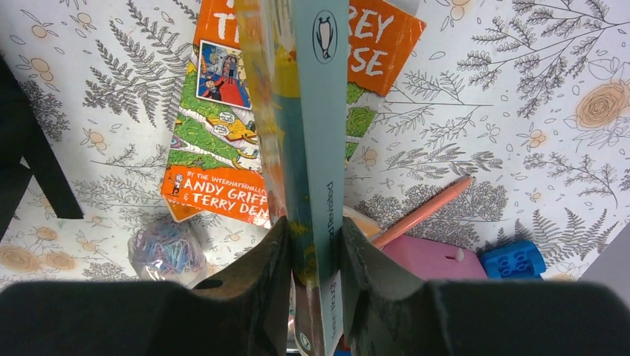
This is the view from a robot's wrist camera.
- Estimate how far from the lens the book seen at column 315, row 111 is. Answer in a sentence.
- The scene depth at the book seen at column 315, row 111 is 3.5 in.
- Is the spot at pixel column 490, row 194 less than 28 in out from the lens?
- yes
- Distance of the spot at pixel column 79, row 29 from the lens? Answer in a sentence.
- The spot at pixel column 79, row 29 sits 8.5 in from the camera.
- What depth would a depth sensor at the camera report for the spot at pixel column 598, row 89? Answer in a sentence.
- Seen from the camera, the spot at pixel column 598, row 89 lies at a depth of 10.0 in.
